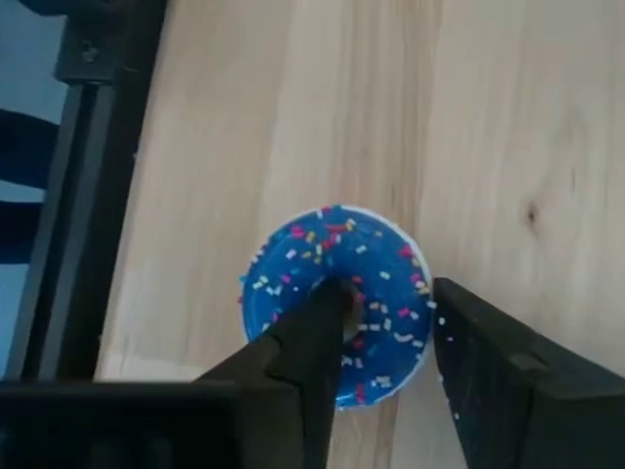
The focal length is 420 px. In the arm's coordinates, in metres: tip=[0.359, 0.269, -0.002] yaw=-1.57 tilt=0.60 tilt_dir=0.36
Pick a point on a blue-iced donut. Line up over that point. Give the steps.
Blue-iced donut: pixel (341, 242)
Spot straight below the gripper: (394, 308)
Error right in the image ≈ -0.010 m
Error up in the image ≈ 0.014 m
Image right, in the arm's axes = (cos(yaw), sin(yaw)) = (cos(-1.57), sin(-1.57)) = (0.001, -1.000)
Image up, in the arm's axes = (-sin(yaw), cos(yaw)) = (1.000, 0.001)
Move = error right × image right + error up × image up = -0.010 × (0.001, -1.000) + 0.014 × (1.000, 0.001) = (0.014, 0.010) m
Target = tip + move = (0.359, 0.269) + (0.014, 0.010) = (0.373, 0.279) m
Distance to move = √(0.014² + 0.010²) = 0.017 m
Lined up before moving (within 0.02 m)? 0.017 < 0.02, so yes
